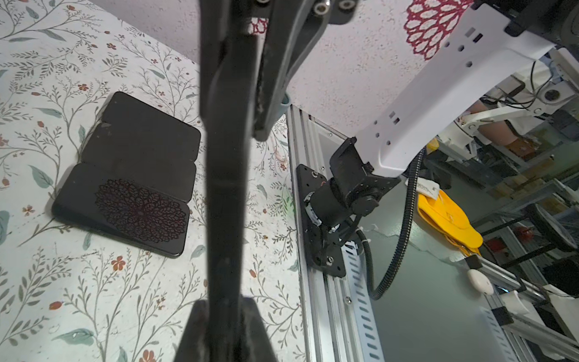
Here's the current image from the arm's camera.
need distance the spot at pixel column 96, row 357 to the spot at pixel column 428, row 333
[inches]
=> 20.0 in
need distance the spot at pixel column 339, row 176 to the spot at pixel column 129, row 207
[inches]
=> 11.8 in
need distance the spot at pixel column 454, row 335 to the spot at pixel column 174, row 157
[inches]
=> 22.1 in
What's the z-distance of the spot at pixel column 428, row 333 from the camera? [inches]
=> 21.7 in
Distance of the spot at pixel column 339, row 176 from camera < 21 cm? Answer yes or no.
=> No
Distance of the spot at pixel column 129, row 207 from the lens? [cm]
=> 30.1 cm
